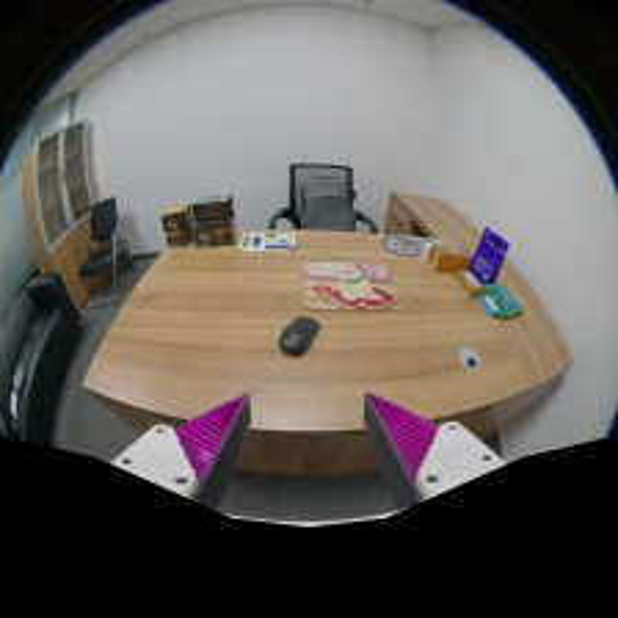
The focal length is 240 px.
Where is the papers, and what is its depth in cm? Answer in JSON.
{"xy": [346, 280], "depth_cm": 68.1}
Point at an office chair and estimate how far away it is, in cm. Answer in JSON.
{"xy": [329, 197], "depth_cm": 138.0}
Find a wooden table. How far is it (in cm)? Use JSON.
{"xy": [194, 346], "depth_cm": 48.7}
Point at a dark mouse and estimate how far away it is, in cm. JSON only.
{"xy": [299, 335], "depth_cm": 48.7}
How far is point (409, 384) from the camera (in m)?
0.442
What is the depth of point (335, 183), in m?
1.356
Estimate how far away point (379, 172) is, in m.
1.713
